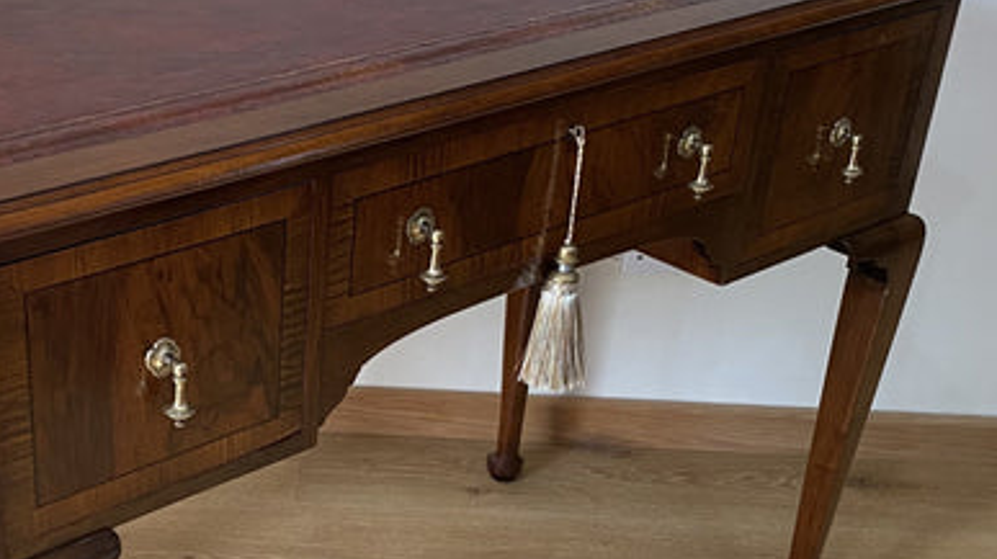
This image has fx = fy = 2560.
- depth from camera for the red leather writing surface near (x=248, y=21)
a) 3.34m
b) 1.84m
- b
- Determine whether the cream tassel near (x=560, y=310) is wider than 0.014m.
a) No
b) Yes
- b
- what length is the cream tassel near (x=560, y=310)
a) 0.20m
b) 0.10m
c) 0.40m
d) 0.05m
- a
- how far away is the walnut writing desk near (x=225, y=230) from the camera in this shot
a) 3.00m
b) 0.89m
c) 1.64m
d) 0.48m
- c
